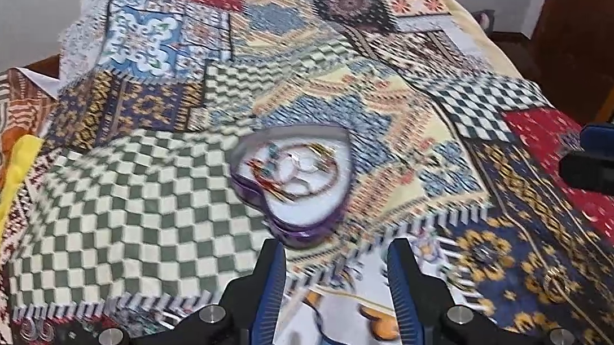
Question: Does the heart-shaped purple tin at (294, 182) surpass 4cm in width? Write 1 for yes and 0 for no.
Answer: 1

Question: Camera-to-patchwork bedspread at (156, 205) range? In centimeters, please. No need to be exact.
Answer: approximately 26cm

Question: distance from the heart-shaped purple tin at (294, 182) to the patchwork bedspread at (156, 205)? In centimeters, please. No need to be exact.
Answer: approximately 12cm

